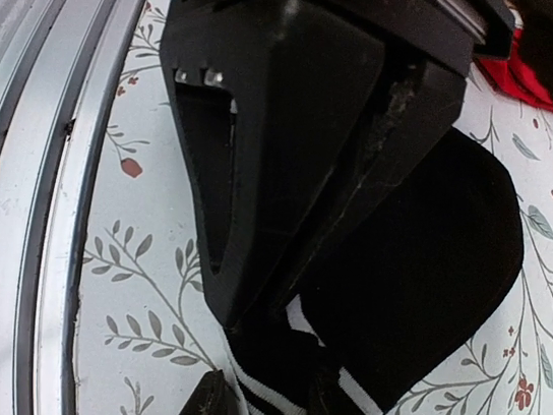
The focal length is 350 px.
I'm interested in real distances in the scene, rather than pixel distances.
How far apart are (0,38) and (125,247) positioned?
0.125m

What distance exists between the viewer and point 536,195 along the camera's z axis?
0.156m

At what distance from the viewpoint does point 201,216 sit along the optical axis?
0.292ft

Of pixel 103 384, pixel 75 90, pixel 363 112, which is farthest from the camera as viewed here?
pixel 75 90

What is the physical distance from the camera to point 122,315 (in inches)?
3.80

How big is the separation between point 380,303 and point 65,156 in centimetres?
12.4

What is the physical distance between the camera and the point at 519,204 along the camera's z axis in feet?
0.492

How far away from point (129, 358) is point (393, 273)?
9.3 cm

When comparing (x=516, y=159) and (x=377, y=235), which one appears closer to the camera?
(x=377, y=235)

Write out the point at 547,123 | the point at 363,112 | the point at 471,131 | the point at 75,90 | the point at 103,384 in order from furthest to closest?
the point at 547,123 > the point at 471,131 > the point at 75,90 > the point at 103,384 > the point at 363,112

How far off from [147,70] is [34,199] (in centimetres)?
6.7

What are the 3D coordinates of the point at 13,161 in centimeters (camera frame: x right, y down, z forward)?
(-9.7, -1.7, 10.2)

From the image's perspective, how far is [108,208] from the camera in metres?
0.106

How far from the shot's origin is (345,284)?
0.112m

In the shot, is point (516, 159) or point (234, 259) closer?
point (234, 259)

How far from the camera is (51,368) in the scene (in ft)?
0.279

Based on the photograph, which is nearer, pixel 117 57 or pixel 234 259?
pixel 234 259

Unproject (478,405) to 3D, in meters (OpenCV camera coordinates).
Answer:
(0.085, 0.082, 0.112)

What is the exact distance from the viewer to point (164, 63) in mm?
84

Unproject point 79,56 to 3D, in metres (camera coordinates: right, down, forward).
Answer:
(-0.084, -0.065, 0.122)

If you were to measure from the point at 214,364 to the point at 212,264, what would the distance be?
0.035 meters

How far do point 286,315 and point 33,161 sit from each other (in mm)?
105

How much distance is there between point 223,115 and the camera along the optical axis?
9.0 cm
